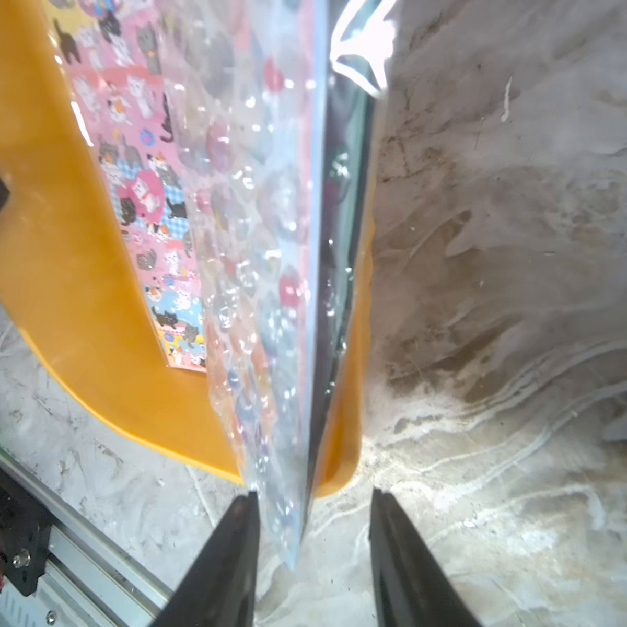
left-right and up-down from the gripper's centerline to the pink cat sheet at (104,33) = 7.9 centimeters to the left / 11.6 centimeters up
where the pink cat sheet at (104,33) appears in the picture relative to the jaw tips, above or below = above
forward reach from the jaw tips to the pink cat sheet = 9.4 centimeters
